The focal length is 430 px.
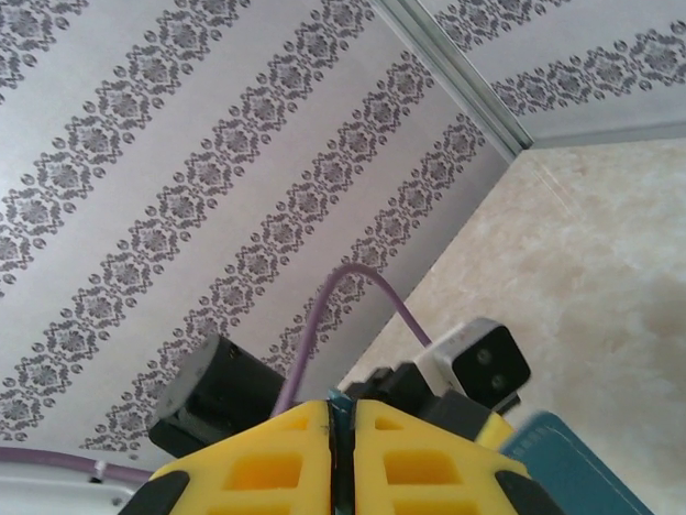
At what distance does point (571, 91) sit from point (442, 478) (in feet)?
2.041

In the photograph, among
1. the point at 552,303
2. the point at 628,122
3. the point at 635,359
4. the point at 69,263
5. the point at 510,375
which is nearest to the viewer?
the point at 510,375

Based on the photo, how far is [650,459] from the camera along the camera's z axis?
0.293m

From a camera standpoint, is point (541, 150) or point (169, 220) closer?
point (169, 220)

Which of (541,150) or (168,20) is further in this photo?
(541,150)

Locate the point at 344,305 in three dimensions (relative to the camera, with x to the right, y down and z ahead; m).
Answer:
(0.003, 0.077, 0.700)

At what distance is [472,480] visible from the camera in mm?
61

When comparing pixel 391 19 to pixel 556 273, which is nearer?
pixel 556 273

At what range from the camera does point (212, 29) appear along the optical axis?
57.6 cm

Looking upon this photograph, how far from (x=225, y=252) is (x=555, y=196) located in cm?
45.4

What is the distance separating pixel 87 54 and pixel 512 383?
23.82 inches

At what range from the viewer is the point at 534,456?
0.474 feet

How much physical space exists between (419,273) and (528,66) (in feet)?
1.103

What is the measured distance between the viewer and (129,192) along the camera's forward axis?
1.895ft

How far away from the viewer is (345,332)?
2.322 feet

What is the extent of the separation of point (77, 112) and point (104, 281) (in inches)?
8.67

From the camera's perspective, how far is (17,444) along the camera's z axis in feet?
1.930

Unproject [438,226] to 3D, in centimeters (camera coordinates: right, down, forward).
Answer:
(15.8, -5.2, 72.3)

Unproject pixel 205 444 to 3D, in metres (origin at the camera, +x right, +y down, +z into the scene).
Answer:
(-0.078, 0.106, 0.243)

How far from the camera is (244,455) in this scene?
68mm

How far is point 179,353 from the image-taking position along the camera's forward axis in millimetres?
634

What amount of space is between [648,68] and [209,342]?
0.518 meters

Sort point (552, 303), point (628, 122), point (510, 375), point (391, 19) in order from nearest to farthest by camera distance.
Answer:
point (510, 375) < point (552, 303) < point (628, 122) < point (391, 19)
